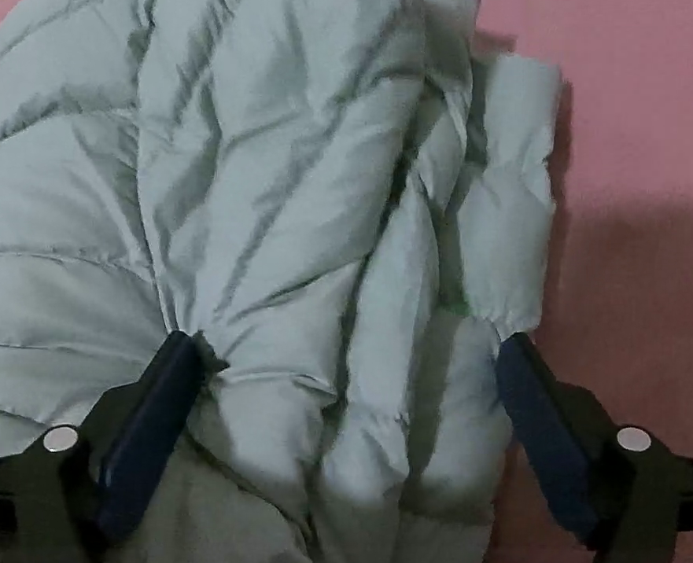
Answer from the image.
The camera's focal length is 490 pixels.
When the point at (x=319, y=296) and the point at (x=656, y=116) are compared by camera distance, the farther is the point at (x=656, y=116).
The z-distance from the camera to the point at (x=669, y=355) is 5 inches.
Measured in 3D, the distance from the point at (x=578, y=34) to the point at (x=315, y=501) is 9 inches.
The range from the camera to the point at (x=376, y=224) is 5 inches.
